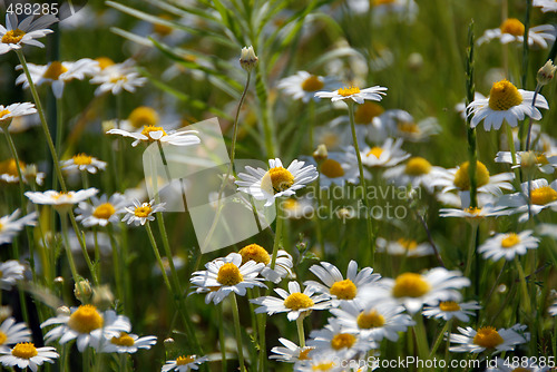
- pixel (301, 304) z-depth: 0.312 metres
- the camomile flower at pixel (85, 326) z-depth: 0.293 metres
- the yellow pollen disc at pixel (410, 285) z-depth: 0.260 metres
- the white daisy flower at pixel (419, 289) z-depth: 0.260 metres
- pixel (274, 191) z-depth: 0.322 metres
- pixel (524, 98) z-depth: 0.353 metres
